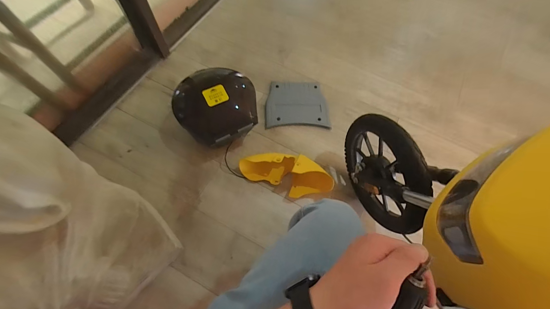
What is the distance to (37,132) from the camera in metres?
0.399

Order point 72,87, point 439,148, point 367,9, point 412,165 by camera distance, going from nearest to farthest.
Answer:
point 412,165 < point 72,87 < point 439,148 < point 367,9

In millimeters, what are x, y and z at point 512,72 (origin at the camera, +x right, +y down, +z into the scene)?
(1231, -428, 1243)

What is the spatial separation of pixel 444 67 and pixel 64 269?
171.4 centimetres

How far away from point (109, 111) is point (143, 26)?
0.392 metres

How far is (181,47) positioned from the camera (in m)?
1.204

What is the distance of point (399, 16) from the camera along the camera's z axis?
134.3cm

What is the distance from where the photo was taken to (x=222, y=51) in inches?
50.88

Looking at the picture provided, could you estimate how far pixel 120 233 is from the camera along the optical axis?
2.484 feet

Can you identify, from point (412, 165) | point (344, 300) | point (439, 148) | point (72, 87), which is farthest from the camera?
point (439, 148)

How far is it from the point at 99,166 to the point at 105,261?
33.9cm

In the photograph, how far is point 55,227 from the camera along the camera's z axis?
0.549 metres

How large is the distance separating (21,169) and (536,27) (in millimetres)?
2345

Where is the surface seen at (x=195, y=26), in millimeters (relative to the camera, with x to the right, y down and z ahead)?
(-433, -693, 1291)

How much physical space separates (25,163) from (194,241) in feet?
1.762

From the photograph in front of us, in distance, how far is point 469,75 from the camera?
48.37 inches

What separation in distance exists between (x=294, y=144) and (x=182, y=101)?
475 mm

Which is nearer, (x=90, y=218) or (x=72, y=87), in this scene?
(x=90, y=218)

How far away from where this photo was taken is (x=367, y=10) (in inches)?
50.98

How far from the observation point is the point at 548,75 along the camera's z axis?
119.9cm

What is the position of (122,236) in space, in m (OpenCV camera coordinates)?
(-0.481, 0.260, 0.756)

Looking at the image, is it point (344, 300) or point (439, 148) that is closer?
point (344, 300)
